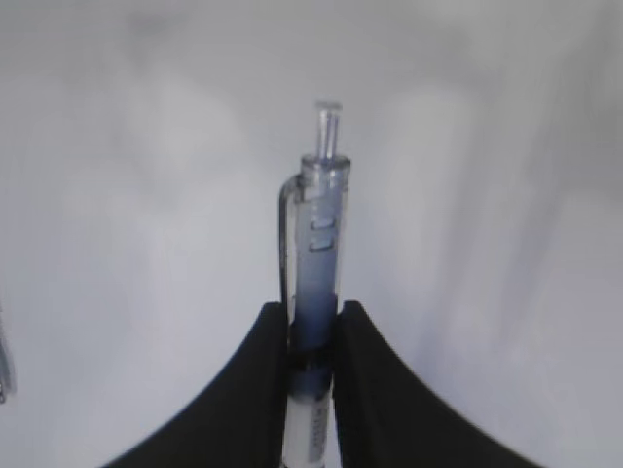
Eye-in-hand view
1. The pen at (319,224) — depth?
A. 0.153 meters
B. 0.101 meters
B
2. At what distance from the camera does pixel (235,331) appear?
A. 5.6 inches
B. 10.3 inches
B
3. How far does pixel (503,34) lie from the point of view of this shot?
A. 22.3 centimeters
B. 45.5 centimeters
A
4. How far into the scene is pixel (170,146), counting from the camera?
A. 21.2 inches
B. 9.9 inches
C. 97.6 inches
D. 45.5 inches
B
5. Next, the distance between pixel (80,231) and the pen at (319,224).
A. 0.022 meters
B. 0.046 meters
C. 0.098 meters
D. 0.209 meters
D
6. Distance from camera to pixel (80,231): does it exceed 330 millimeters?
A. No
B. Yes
A
